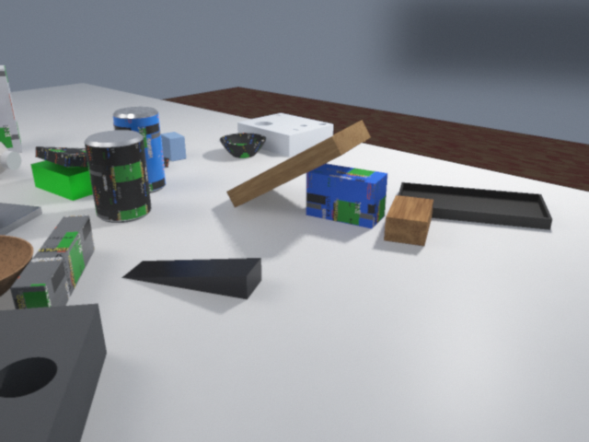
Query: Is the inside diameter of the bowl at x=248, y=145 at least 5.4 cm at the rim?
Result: Yes
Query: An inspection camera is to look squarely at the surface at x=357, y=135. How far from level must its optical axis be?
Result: ~32°
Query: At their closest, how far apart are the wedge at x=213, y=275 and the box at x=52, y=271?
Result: ~4.4 cm
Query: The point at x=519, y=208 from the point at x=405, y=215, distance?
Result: ~20.6 cm
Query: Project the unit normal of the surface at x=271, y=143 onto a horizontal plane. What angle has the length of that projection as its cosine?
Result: ~0°
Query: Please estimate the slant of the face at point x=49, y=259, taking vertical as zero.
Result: ~90°
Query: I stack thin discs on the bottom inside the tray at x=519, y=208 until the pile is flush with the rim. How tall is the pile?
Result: ~1.2 cm
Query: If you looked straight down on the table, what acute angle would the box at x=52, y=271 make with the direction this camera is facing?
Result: ~6°
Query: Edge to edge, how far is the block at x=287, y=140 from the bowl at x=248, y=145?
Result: ~0.7 cm
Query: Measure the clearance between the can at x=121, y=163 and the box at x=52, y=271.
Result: ~7.6 cm
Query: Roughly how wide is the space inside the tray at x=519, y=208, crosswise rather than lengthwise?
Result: ~8.8 cm
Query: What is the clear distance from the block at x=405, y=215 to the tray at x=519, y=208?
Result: ~1.1 cm
